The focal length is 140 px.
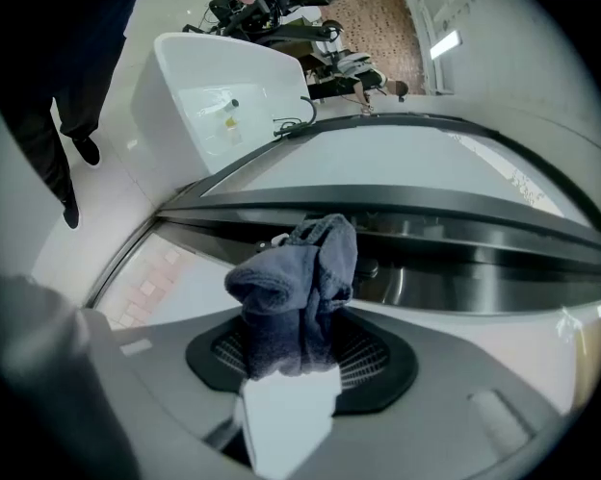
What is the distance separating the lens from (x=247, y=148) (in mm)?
657

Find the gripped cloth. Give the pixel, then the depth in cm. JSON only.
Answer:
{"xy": [300, 283], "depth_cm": 8.2}

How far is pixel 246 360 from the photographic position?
0.261 feet

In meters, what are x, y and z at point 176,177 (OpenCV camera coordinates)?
(-0.657, -0.327, 0.593)

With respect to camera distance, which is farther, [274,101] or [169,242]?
[274,101]

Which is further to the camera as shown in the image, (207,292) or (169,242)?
(169,242)

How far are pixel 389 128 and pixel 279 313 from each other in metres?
1.549

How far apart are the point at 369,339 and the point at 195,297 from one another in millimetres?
303

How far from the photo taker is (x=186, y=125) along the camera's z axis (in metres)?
0.383

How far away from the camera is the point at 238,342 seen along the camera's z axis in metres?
0.074

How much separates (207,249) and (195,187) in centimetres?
63.3

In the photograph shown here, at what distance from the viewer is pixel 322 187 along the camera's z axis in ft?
0.880

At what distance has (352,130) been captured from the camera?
1077mm

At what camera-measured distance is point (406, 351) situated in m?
0.048

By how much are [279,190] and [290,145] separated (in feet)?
3.518

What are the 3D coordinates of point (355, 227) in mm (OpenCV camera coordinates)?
(78, -17, 197)

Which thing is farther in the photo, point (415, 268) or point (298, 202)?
point (298, 202)

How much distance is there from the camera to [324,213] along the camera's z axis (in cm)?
23.2
